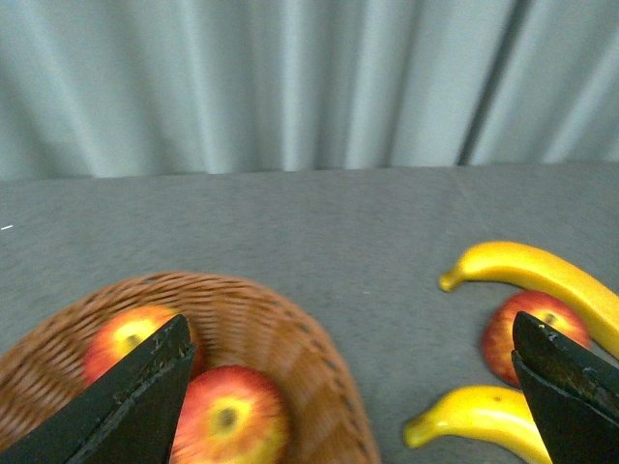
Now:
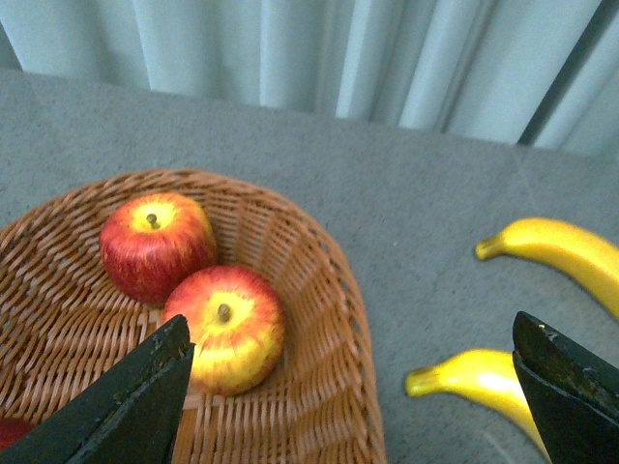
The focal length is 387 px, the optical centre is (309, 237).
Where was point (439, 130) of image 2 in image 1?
[383, 165]
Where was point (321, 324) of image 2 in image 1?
[314, 404]
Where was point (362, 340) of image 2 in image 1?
[357, 417]
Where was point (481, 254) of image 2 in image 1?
[445, 287]
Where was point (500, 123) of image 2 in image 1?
[436, 150]
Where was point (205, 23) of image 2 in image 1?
[141, 108]
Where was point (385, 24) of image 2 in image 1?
[314, 83]
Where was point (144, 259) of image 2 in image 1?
hidden
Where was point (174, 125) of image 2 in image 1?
[128, 212]
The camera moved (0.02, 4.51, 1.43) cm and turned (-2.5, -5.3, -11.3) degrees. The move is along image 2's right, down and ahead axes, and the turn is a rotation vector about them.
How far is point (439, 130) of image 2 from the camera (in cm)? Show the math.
Match in image 1: (383, 165)
Lens distortion: small
With the camera's turn undone = (383, 165) rotated by (2.5, 5.3, 11.3) degrees = (436, 166)
Shift in y = 166 - 130 = 36 px
Pixels from centre = 166 - 237 = -71 px
Depth = (focal length * move down - pixels from centre * move ahead) / shift = (387 * 4.51 - (-71) * 1.43) / 36 = (1745.37 - (-101.53)) / 36 = 1846.9 / 36 = 51.3 cm
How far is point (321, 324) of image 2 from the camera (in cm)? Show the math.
Match in image 1: (314, 404)
Lens distortion: small
With the camera's turn undone = (314, 404) rotated by (2.5, 5.3, 11.3) degrees = (319, 386)
Shift in y = 386 - 324 = 62 px
Pixels from centre = 386 - 237 = 149 px
Depth = (focal length * move down - pixels from centre * move ahead) / shift = (387 * 4.51 - 149 * 1.43) / 62 = (1745.37 - 213.07) / 62 = 1532.3 / 62 = 24.7 cm
